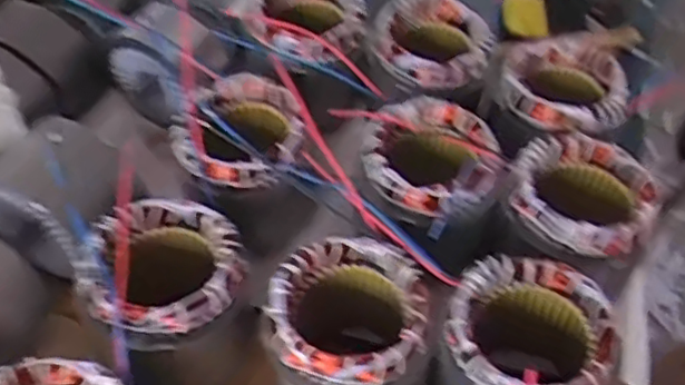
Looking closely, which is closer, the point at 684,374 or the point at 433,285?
the point at 433,285

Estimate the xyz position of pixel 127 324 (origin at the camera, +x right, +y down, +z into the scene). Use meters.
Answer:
(-0.181, 0.111, 0.580)

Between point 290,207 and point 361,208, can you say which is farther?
point 290,207

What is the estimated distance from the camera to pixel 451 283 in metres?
0.621

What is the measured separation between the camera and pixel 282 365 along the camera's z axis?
58.6 centimetres

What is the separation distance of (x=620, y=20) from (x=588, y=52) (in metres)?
0.555

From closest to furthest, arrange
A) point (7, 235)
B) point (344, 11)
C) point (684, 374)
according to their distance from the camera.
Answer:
point (7, 235)
point (344, 11)
point (684, 374)

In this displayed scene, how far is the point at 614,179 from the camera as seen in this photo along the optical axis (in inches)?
29.32

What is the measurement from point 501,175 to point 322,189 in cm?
19.2

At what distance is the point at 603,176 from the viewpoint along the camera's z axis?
743mm

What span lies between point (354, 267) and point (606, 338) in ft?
0.762

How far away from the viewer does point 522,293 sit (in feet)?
2.107

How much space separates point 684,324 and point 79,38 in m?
1.648

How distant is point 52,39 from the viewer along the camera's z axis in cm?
86.0

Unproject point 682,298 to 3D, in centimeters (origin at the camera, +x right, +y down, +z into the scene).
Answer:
(89.3, 28.0, 179.3)

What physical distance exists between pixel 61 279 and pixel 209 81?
0.275m

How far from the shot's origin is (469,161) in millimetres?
782

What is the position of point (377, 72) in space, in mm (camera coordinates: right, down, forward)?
(43, -150, 853)

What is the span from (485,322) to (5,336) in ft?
1.624

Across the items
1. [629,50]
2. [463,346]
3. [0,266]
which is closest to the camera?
[463,346]

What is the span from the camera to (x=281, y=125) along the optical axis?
2.534 ft

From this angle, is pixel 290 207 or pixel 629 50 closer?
pixel 290 207

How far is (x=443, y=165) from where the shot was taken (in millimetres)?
808
